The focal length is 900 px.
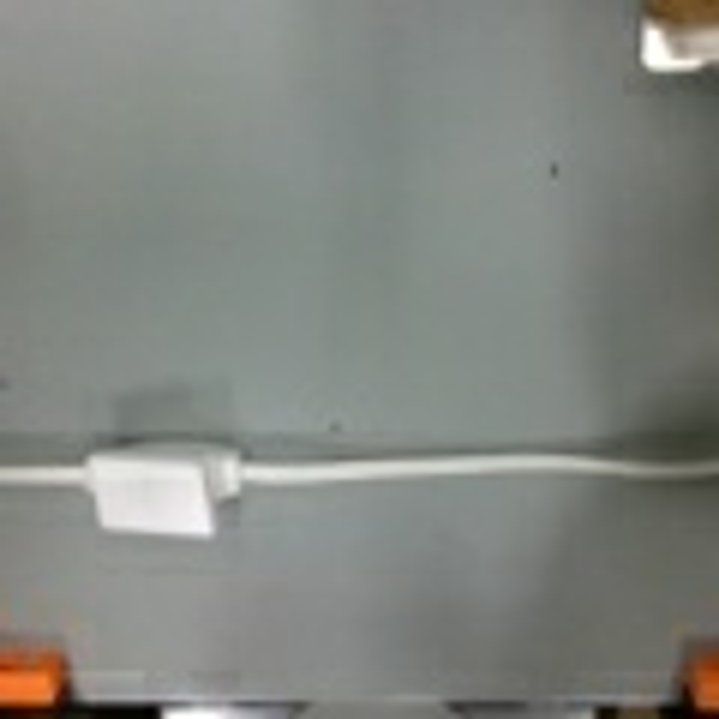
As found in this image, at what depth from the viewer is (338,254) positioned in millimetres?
319

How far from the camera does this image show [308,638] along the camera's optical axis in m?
0.380

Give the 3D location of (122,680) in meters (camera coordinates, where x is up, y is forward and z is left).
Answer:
(-0.123, 0.388, 0.112)

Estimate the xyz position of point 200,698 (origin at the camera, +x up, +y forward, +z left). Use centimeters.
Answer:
(-13.2, 39.1, 8.0)

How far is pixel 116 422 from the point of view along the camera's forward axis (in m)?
0.344

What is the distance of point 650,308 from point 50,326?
0.706 ft

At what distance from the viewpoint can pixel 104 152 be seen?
1.005ft

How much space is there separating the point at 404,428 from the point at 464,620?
0.298 ft

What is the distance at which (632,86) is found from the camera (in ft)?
0.976

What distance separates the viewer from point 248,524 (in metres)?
0.361

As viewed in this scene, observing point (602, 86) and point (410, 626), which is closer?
point (602, 86)

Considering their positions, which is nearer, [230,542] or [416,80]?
[416,80]

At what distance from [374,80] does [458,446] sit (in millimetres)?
136

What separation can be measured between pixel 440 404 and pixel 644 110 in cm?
12.3

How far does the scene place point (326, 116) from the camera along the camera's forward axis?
301 mm

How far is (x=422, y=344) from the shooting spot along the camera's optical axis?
331 mm

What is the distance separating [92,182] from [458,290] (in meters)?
0.130

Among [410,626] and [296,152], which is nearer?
[296,152]

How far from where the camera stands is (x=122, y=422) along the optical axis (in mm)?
344

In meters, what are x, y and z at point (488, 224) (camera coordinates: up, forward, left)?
(0.057, 0.314, -0.035)

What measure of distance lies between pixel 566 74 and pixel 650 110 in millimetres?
30
